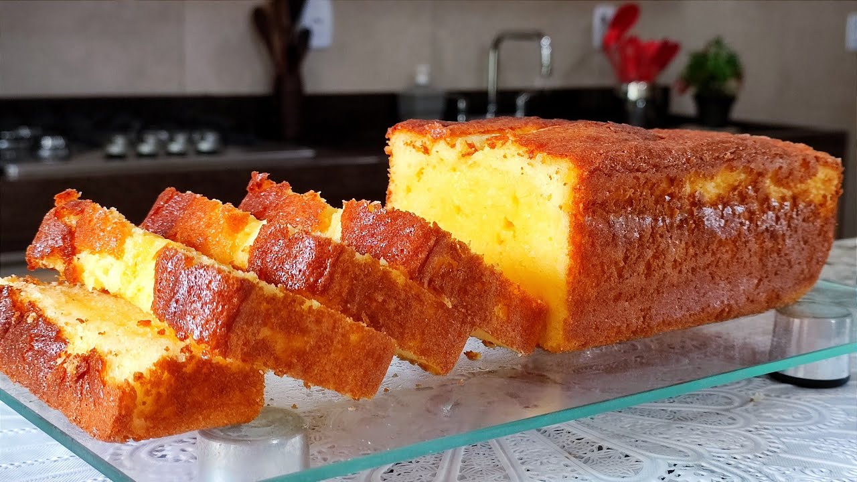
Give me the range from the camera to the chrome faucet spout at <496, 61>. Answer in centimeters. ~326.6 centimeters
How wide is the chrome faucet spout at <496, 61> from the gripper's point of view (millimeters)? ~145 millimeters
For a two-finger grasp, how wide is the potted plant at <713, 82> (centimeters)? ~14.0 centimeters
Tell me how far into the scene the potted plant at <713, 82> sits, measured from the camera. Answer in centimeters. ~328.7 centimeters
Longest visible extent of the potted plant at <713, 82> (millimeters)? ~203 millimeters
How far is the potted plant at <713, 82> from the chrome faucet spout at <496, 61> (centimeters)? ~49.4 centimeters
